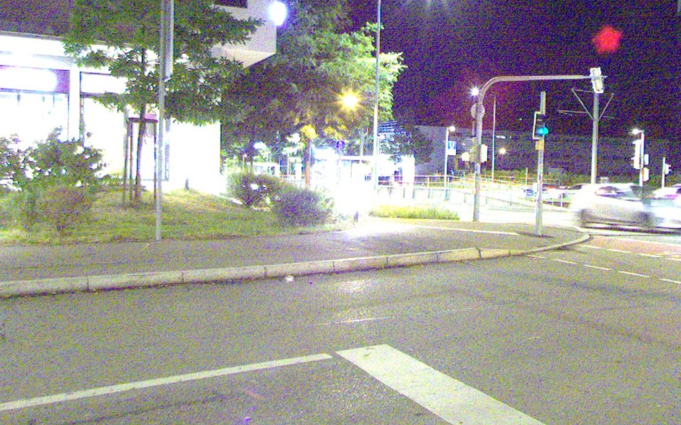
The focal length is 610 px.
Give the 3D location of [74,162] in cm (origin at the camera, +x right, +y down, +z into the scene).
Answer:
(-493, -90, 1119)

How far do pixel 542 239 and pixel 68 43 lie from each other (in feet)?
38.5

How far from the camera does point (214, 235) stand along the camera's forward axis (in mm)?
9979

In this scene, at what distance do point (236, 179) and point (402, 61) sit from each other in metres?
20.0

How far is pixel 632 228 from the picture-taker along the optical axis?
673 inches

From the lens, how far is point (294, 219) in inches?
472

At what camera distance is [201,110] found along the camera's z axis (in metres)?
14.9

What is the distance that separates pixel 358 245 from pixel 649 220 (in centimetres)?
1275

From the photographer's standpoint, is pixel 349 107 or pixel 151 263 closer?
pixel 151 263

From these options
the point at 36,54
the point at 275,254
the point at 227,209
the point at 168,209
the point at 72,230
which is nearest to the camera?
the point at 275,254

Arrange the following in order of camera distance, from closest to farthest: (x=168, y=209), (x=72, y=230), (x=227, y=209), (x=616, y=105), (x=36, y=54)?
(x=72, y=230), (x=168, y=209), (x=227, y=209), (x=36, y=54), (x=616, y=105)

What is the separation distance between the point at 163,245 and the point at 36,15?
1367 centimetres

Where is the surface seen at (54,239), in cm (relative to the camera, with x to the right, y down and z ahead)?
(-416, 37, 886)

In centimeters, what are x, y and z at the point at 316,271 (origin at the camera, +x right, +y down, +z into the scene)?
(-32, 77, 831)

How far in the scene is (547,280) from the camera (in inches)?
325

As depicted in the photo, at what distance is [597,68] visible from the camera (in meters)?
24.7

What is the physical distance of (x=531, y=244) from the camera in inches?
486

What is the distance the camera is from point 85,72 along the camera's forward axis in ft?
64.6

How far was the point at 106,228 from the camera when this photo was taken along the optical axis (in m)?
9.99

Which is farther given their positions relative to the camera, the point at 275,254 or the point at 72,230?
the point at 72,230

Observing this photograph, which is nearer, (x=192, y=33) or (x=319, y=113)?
(x=192, y=33)

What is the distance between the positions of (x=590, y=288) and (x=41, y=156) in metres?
9.47

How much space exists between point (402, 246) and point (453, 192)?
3343 cm
